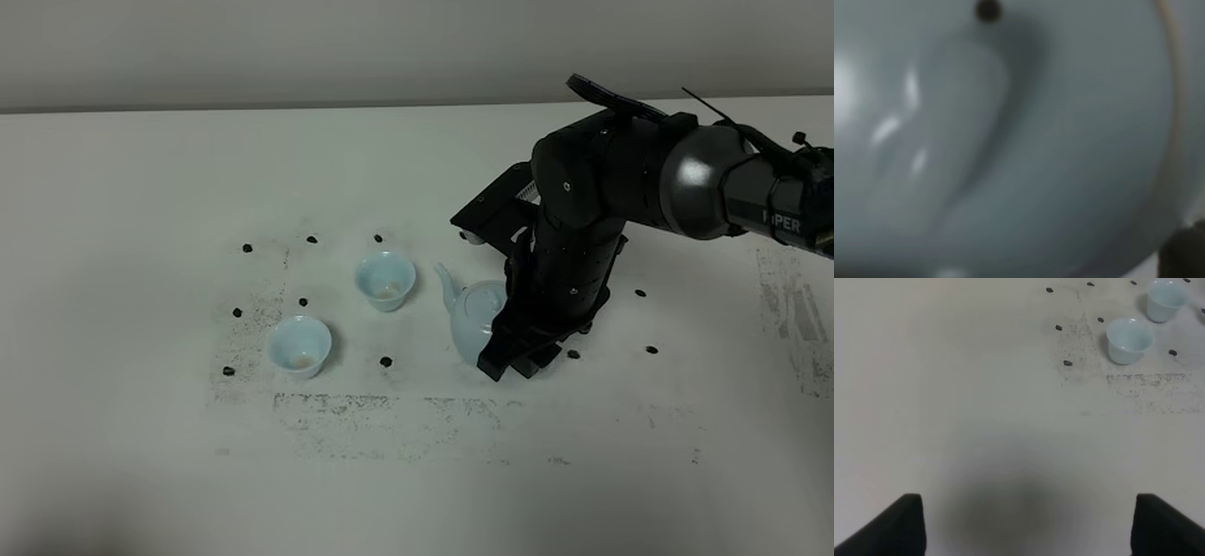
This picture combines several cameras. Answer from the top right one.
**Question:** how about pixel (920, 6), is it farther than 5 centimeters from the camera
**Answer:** Yes

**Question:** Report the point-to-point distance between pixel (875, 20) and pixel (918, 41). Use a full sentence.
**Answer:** Taking depth into account, pixel (875, 20) and pixel (918, 41) are 0.5 centimeters apart.

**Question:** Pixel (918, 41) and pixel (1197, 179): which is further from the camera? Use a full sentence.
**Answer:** Seen from the camera, of pixel (918, 41) and pixel (1197, 179) the further one is pixel (1197, 179).

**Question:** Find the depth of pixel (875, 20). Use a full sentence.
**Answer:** Pixel (875, 20) is at a depth of 6.9 centimeters.

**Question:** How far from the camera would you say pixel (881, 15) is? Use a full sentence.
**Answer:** The camera depth at pixel (881, 15) is 6.9 centimeters.

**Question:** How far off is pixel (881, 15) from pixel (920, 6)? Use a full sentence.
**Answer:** The vector from pixel (920, 6) to pixel (881, 15) has a length of 0.4 centimeters.

